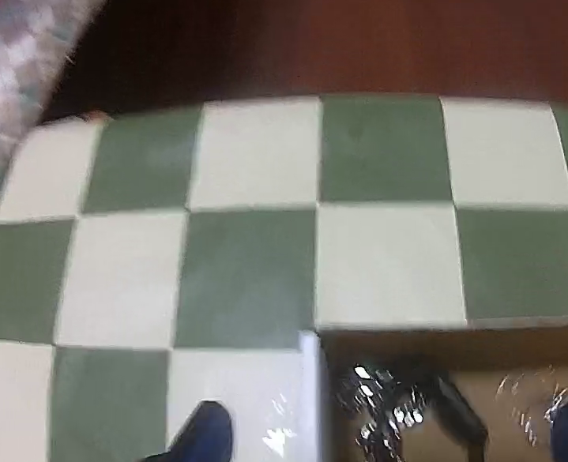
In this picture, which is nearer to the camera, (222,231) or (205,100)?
(222,231)

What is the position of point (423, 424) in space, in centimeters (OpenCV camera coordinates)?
(6.4, 9.1, 20.8)

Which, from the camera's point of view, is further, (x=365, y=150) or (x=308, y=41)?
(x=308, y=41)

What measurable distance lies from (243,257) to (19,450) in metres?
0.176

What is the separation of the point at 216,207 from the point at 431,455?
0.176 metres

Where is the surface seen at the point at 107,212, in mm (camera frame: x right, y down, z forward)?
(-111, -13, 288)

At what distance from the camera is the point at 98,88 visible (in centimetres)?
98.5

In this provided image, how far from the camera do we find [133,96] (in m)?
0.956

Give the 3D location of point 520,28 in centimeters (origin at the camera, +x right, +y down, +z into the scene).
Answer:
(50.8, -47.4, 93.3)

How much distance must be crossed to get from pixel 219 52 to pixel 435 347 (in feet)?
3.046

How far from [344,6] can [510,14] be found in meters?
0.386

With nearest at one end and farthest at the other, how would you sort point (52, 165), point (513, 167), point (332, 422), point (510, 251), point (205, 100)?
1. point (332, 422)
2. point (510, 251)
3. point (513, 167)
4. point (52, 165)
5. point (205, 100)

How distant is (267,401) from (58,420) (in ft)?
0.400

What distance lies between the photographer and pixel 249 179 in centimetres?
28.3

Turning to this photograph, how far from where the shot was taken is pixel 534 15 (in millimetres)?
953

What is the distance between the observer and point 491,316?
8.99 inches

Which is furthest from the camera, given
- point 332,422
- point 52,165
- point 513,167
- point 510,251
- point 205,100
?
point 205,100

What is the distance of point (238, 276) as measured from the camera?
0.843ft

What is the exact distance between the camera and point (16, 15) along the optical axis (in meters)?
0.407

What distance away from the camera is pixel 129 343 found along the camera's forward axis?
0.249 m

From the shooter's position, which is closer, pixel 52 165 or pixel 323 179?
pixel 323 179

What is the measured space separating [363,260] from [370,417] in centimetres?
8.2

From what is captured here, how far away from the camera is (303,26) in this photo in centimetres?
98.9
